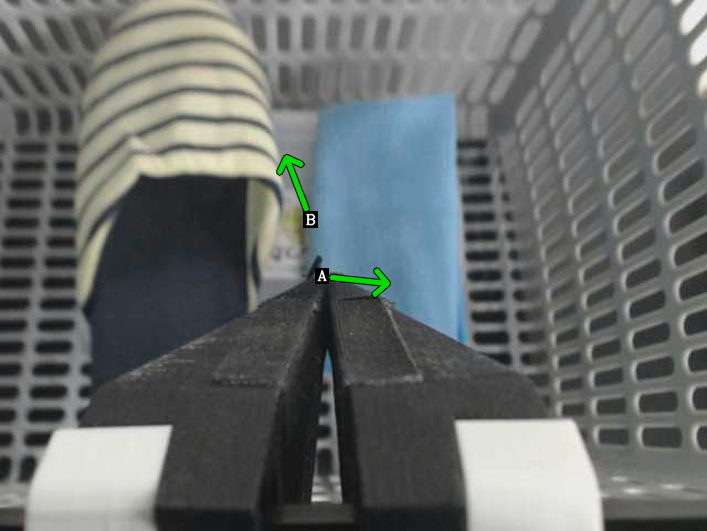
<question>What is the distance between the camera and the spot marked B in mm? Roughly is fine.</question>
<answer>396 millimetres</answer>
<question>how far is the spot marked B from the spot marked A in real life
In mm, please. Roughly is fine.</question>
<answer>99 millimetres</answer>
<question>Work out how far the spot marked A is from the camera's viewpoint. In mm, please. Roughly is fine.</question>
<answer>350 millimetres</answer>
